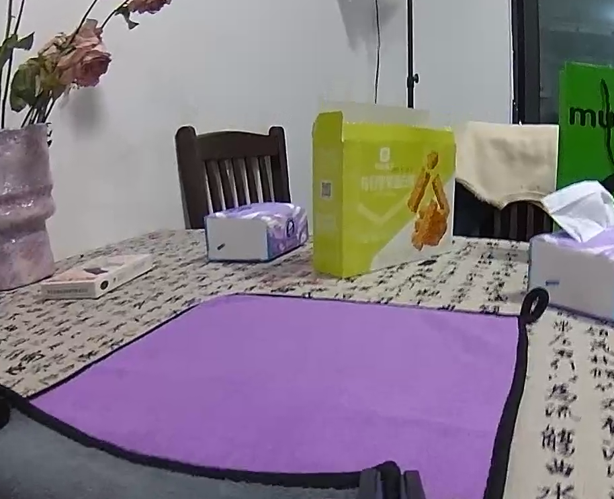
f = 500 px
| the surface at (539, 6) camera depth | 186 cm |
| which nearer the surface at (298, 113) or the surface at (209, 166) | The surface at (209, 166) |
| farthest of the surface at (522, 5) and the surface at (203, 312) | The surface at (522, 5) |
